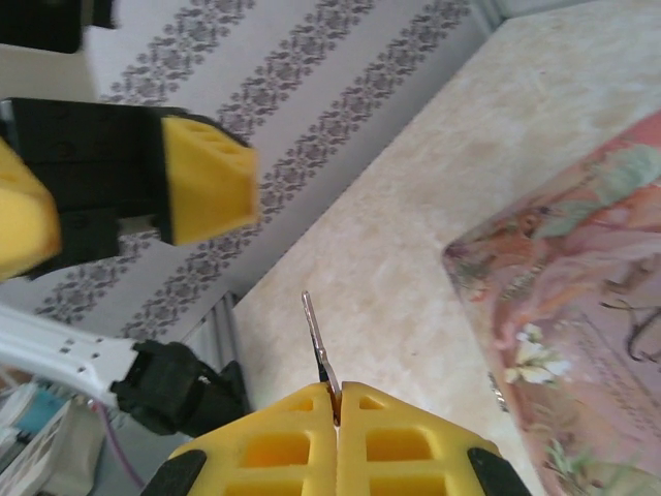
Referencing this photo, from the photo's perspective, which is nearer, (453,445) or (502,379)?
(453,445)

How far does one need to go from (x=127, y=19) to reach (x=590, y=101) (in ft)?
2.056

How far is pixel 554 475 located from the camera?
180 mm

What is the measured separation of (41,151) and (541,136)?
470 millimetres

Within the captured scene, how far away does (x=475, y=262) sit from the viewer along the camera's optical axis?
29.0cm

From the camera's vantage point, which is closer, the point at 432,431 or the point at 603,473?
the point at 432,431

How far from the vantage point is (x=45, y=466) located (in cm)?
62.7

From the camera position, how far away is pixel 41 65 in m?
0.157

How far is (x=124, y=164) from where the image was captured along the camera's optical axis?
0.185 metres

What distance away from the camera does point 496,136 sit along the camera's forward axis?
1.689 ft

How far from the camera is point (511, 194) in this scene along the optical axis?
1.417ft

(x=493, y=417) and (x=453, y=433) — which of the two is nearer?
(x=453, y=433)

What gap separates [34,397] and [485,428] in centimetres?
89.4

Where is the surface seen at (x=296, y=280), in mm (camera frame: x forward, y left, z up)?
(638, 53, -44)

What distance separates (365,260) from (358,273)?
2.0cm

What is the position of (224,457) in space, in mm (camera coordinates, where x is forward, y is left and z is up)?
(62, 16, -32)

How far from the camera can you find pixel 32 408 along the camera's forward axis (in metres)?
0.813
